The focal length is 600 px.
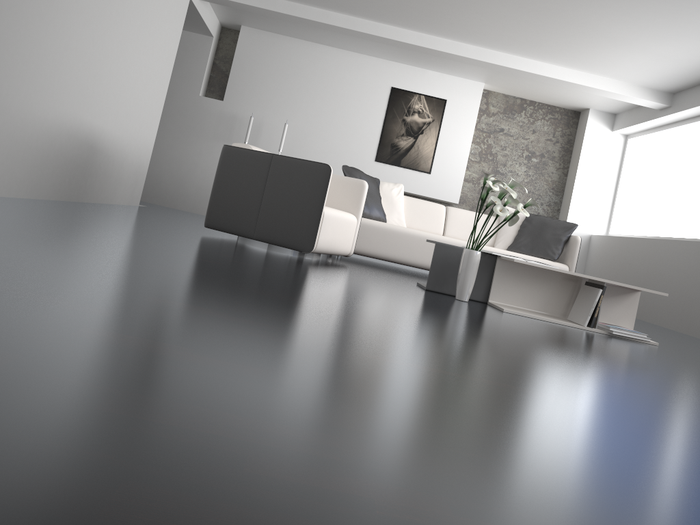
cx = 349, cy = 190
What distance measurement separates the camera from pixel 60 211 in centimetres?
347

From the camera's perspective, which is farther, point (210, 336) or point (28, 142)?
point (28, 142)

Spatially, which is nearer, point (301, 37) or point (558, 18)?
point (558, 18)

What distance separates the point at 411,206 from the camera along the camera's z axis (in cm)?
596

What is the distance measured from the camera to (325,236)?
13.5 ft

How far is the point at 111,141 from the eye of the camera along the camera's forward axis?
5076 millimetres

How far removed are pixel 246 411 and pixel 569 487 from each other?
1.56ft

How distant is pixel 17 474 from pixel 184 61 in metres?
7.65

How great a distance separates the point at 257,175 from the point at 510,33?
321 cm

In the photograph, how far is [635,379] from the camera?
2.03 meters

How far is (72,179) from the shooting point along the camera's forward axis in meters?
4.49

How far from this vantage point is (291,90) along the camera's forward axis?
779cm

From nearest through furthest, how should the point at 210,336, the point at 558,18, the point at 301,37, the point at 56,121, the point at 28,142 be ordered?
1. the point at 210,336
2. the point at 28,142
3. the point at 56,121
4. the point at 558,18
5. the point at 301,37

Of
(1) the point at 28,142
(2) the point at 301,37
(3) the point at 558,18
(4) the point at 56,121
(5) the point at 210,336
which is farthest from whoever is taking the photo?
(2) the point at 301,37

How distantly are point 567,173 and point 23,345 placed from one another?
806cm

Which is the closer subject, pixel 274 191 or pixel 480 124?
pixel 274 191

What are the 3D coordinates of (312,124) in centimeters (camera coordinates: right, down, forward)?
(-48, -86, 778)

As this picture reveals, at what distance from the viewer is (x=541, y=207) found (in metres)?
8.16

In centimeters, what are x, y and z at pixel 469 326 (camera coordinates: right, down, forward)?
(49, 56, 246)

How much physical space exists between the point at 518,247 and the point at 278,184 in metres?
2.71

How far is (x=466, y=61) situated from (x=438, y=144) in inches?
56.3

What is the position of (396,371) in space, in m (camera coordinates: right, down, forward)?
(0.10, 0.40, 1.34)

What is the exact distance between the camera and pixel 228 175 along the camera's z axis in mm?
4276
